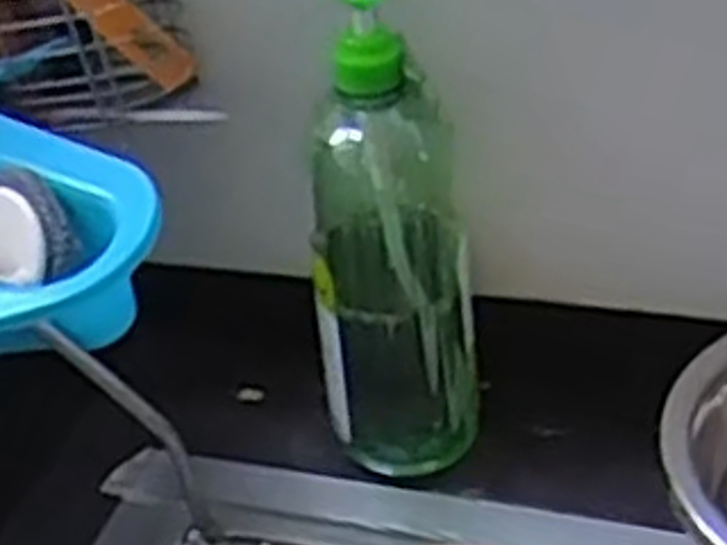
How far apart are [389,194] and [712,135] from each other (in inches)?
9.54

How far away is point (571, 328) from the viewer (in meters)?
0.865

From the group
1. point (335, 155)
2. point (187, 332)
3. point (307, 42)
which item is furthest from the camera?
point (187, 332)

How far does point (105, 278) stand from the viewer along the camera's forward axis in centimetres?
62.2

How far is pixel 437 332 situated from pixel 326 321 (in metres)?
0.069

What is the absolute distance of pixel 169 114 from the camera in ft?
2.438

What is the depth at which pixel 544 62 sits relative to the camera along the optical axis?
0.837 metres

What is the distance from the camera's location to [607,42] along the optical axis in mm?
815

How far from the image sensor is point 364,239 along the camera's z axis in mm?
767

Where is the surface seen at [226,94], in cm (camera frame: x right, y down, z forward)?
(-8.2, -10.6, 81.6)

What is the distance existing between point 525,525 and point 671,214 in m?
0.271

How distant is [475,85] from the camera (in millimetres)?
871

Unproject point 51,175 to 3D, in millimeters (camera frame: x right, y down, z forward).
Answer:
(-157, -48, 682)

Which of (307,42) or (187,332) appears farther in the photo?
(187,332)

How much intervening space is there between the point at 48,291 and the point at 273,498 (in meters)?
0.255

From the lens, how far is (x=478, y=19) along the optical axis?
82.2 cm

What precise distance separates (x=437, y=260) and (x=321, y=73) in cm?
13.7

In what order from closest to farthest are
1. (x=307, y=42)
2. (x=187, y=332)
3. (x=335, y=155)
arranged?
1. (x=335, y=155)
2. (x=307, y=42)
3. (x=187, y=332)

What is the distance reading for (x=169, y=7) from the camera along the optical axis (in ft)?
2.662

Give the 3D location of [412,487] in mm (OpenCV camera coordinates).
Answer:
(29, 129, 809)

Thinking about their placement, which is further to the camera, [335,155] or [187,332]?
[187,332]

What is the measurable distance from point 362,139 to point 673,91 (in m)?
0.225

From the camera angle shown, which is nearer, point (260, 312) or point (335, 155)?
point (335, 155)
